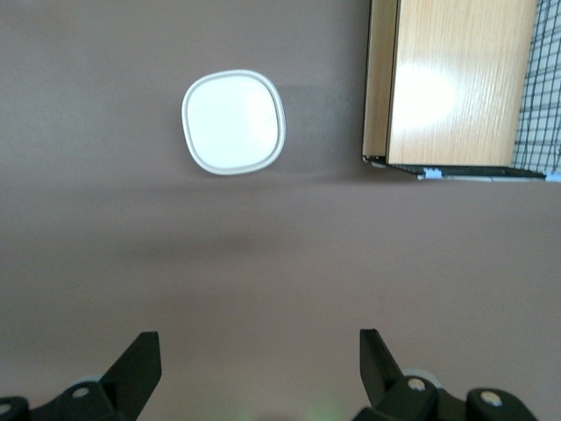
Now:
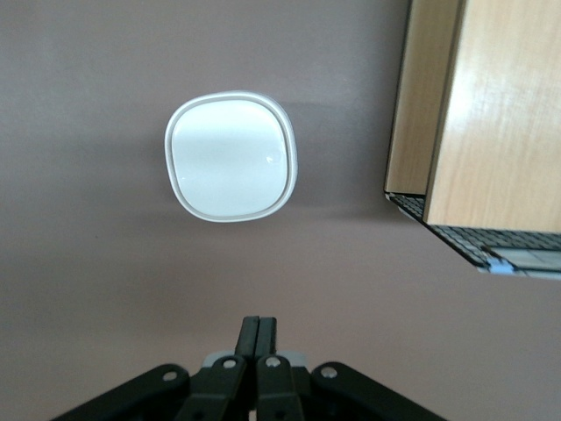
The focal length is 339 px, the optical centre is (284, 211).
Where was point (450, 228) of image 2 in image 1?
[404, 164]
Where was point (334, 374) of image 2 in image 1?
on the gripper
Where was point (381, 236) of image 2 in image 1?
[363, 196]
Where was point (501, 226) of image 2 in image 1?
[447, 162]
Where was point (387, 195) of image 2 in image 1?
[364, 157]
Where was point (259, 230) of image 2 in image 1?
[259, 195]
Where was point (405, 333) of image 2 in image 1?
[390, 283]
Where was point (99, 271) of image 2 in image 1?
[124, 239]
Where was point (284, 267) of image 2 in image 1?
[282, 227]
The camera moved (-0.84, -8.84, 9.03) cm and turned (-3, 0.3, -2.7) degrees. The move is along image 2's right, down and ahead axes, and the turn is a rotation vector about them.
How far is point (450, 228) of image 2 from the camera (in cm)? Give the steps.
Same point in image 1: (404, 164)
Lens distortion: small
Corrected for the turn = (404, 164) rotated by (3, -0.3, 2.7) degrees = (405, 152)
Parallax in y = 152 − 228 = -76 px
Pixels from centre = 152 − 211 = -59 px
Depth = (focal length × move down − pixels from centre × move ahead) ÷ parallax = (339 × (-8.84) − (-59) × 9.03) ÷ (-76) = (-2996.76 − (-532.77)) ÷ (-76) = -2463.99 ÷ (-76) = 32.4 cm
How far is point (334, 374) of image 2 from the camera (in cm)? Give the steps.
Same point in image 1: it moves with the camera, so can't triangulate
Depth by eye ≈ 10.1 cm
